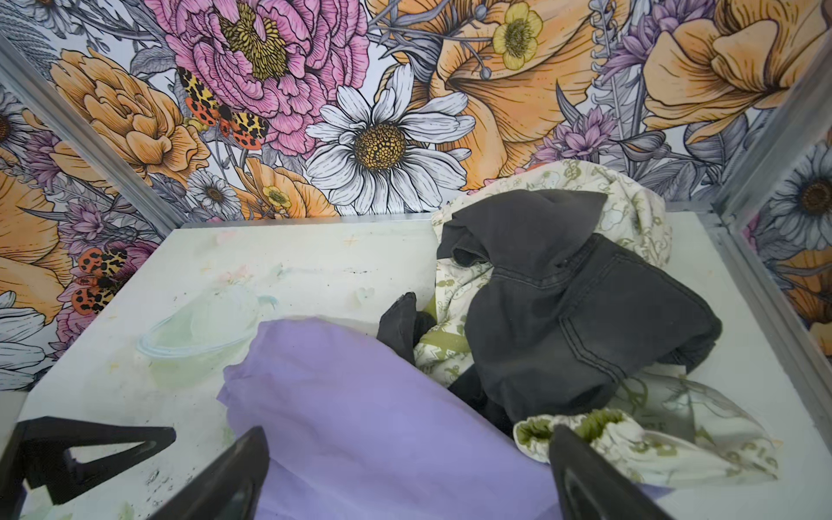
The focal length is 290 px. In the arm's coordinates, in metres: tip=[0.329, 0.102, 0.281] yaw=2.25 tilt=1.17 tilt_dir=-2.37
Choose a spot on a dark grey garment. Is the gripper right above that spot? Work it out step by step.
Dark grey garment: at (579, 315)
Where the gripper would land: (453, 497)
Offset right in the picture ≈ 0.133 m
Offset up in the picture ≈ 0.124 m
Picture right, in the arm's axes = (cos(yaw), sin(yaw)) = (cos(2.25), sin(2.25)) = (-0.628, 0.778)
Picture up, in the arm's axes = (-sin(yaw), cos(yaw)) = (-0.778, -0.628)
Move = offset right * picture right + offset up * picture up = 0.133 * (-0.628, 0.778) + 0.124 * (-0.778, -0.628) = (-0.180, 0.026) m
Target = tip + move = (0.329, 0.102) + (-0.180, 0.026) = (0.149, 0.128) m
Length of the move = sqrt((-0.180)^2 + 0.026^2) = 0.182 m
Lined up (within 0.02 m)? 0.182 >= 0.02, so no
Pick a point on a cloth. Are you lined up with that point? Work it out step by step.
Cloth: at (631, 222)
Where the gripper would land: (453, 497)
Offset right in the picture ≈ 0.257 m
Offset up in the picture ≈ 0.266 m
Picture right, in the arm's axes = (cos(yaw), sin(yaw)) = (cos(2.25), sin(2.25)) = (-0.628, 0.778)
Picture up, in the arm's axes = (-sin(yaw), cos(yaw)) = (-0.778, -0.628)
Move = offset right * picture right + offset up * picture up = 0.257 * (-0.628, 0.778) + 0.266 * (-0.778, -0.628) = (-0.368, 0.033) m
Target = tip + move = (0.329, 0.102) + (-0.368, 0.033) = (-0.039, 0.135) m
Length of the move = sqrt((-0.368)^2 + 0.033^2) = 0.369 m
Lined up (within 0.02 m)? 0.369 >= 0.02, so no
